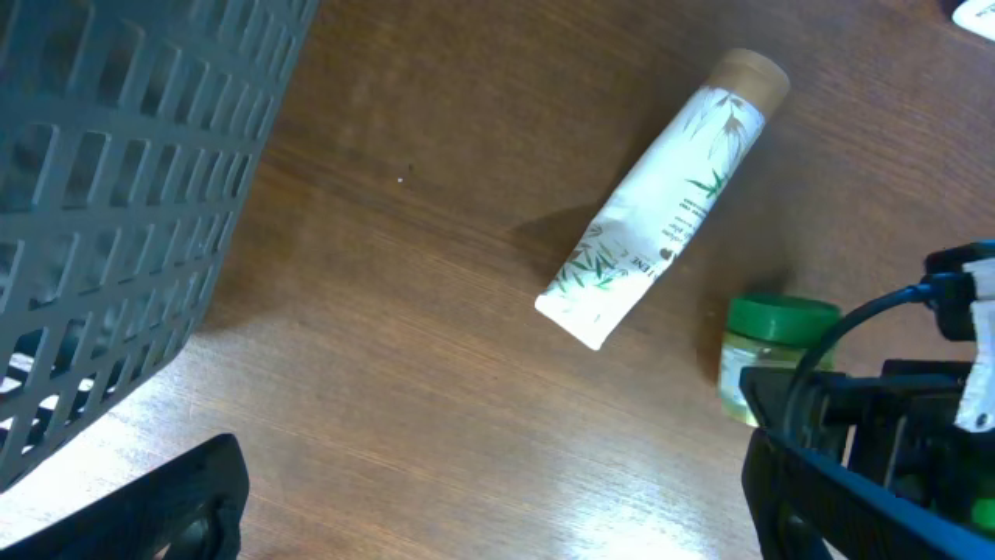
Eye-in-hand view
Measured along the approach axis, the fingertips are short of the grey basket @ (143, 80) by 12.0 centimetres.
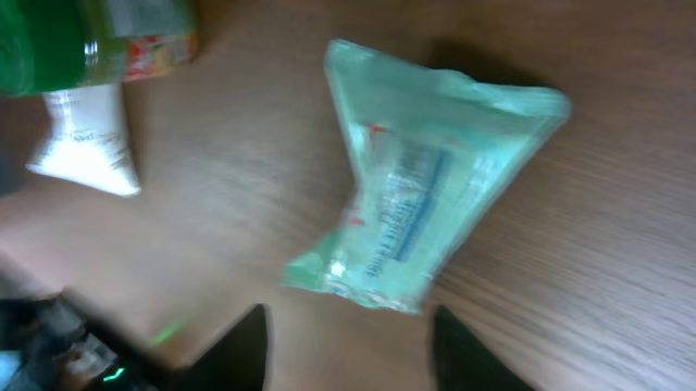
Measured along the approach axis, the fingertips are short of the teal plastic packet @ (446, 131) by 4.8 centimetres.
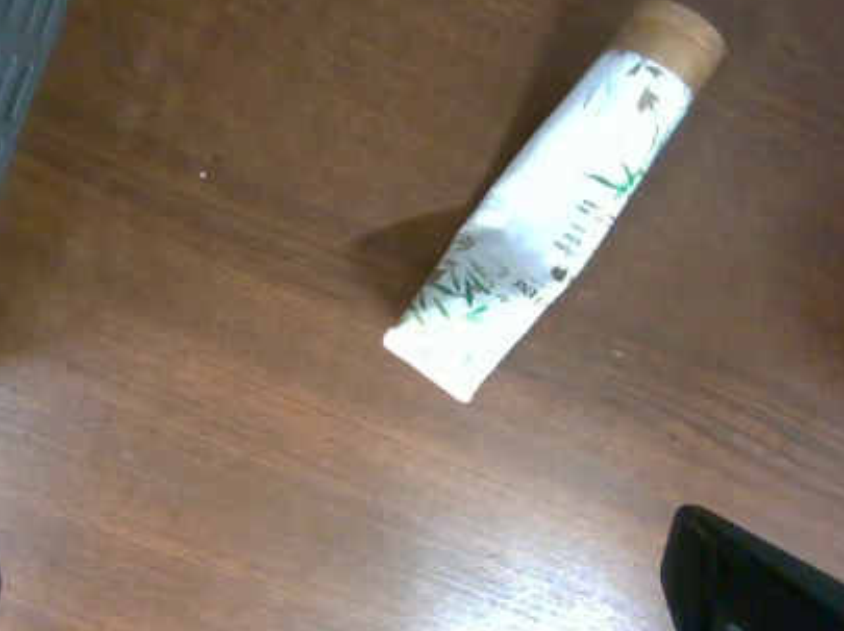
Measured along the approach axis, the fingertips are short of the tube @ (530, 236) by 24.7 centimetres.
